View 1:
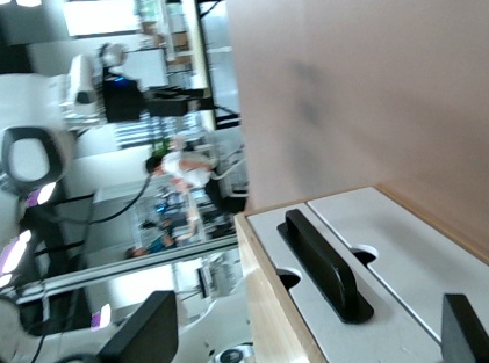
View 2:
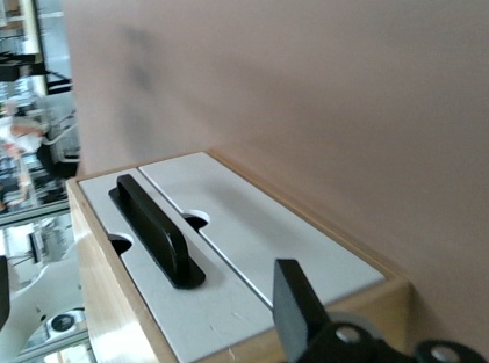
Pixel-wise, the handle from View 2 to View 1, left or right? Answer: right
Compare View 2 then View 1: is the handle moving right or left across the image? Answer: right
